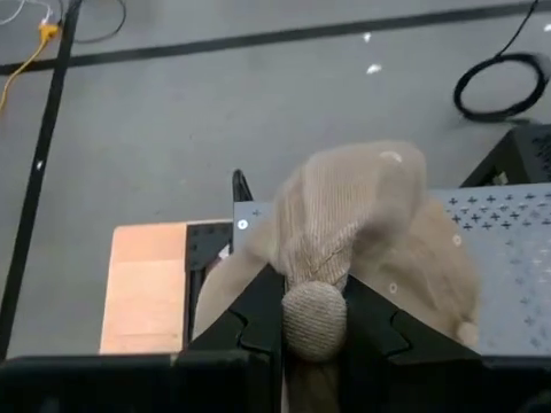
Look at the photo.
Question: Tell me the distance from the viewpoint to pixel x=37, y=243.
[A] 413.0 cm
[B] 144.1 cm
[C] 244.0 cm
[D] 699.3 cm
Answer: [B]

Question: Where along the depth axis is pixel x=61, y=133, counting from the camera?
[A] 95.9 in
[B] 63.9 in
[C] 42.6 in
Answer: [B]

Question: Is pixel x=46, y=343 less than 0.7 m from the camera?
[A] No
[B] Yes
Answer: [A]

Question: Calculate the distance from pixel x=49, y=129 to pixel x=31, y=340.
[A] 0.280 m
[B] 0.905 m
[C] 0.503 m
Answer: [B]

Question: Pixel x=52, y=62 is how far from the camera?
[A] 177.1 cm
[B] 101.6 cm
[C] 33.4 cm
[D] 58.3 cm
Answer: [A]

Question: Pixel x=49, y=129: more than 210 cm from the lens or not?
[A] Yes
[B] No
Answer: [B]

